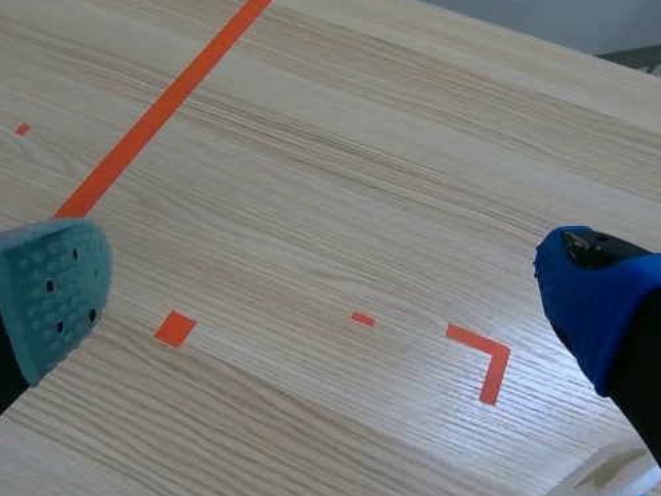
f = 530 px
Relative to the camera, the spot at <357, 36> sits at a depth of 18.8 inches.
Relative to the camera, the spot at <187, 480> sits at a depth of 11.8 inches.
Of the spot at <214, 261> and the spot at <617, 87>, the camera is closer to the spot at <214, 261>.
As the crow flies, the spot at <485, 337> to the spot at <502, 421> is 2.1 inches.
